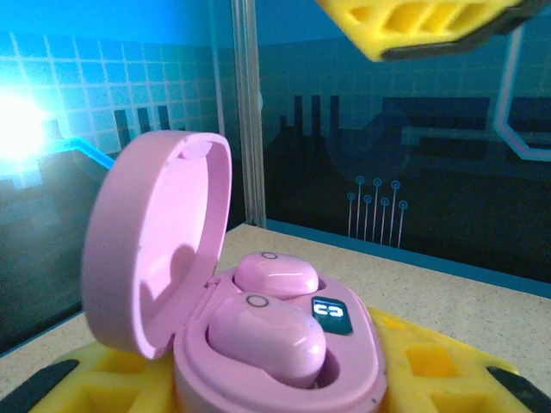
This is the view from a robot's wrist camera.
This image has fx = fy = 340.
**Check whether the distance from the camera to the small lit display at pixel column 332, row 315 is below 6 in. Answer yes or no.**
Yes.

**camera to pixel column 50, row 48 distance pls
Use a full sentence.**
The depth of pixel column 50, row 48 is 18 in.

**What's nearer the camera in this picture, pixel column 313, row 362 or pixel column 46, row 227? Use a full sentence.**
Of pixel column 313, row 362 and pixel column 46, row 227, nearest the camera position is pixel column 313, row 362.

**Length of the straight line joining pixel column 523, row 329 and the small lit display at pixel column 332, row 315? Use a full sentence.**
A straight line from pixel column 523, row 329 to the small lit display at pixel column 332, row 315 would be 21 in long.

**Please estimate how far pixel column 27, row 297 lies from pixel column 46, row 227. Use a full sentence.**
The real-world distance between pixel column 27, row 297 and pixel column 46, row 227 is approximately 4 in.

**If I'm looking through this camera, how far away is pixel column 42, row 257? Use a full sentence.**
From the lens, pixel column 42, row 257 is about 19 in away.

